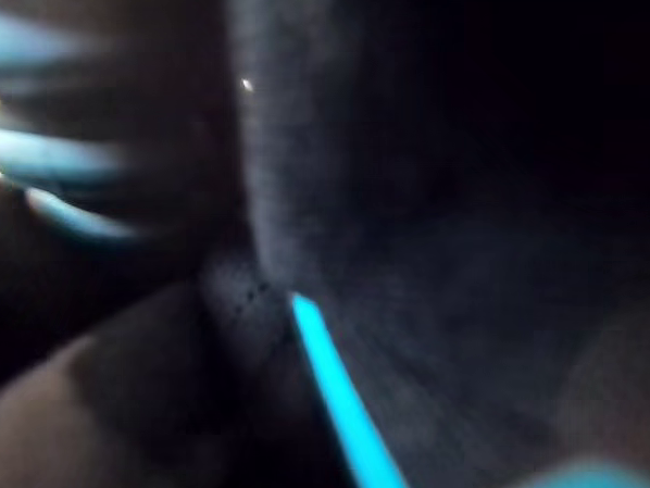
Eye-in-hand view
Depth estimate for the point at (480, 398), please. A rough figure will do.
3 inches
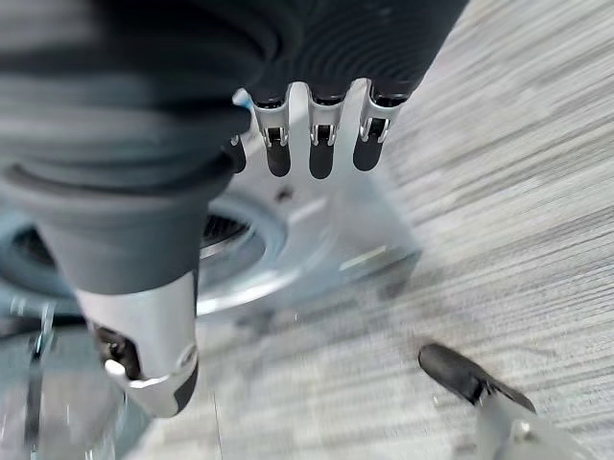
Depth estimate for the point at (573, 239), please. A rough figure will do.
22 inches
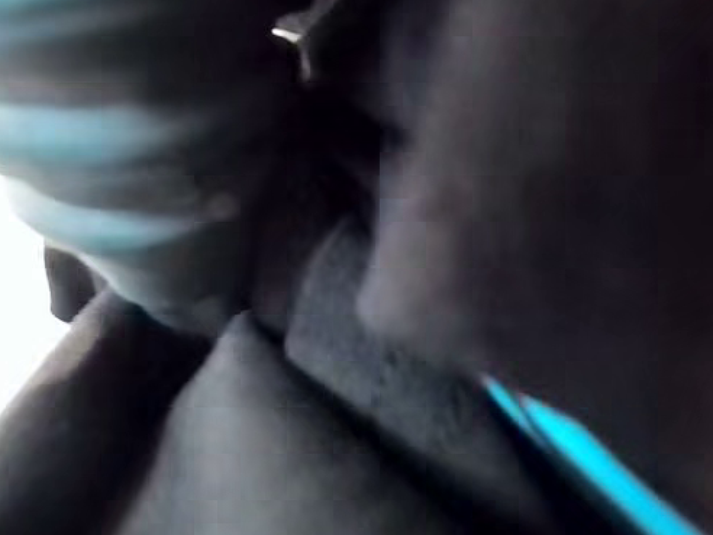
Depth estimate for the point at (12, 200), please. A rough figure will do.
3 inches
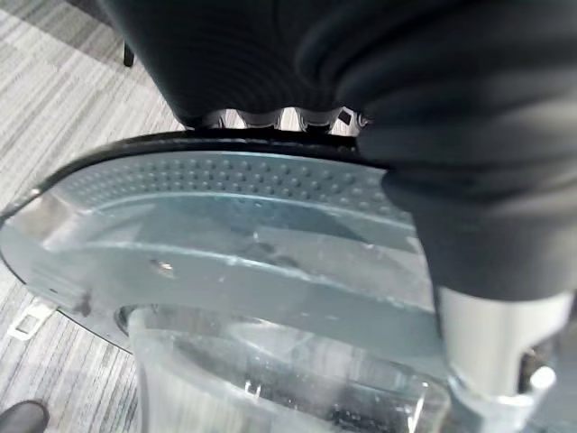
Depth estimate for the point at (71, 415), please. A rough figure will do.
17 inches
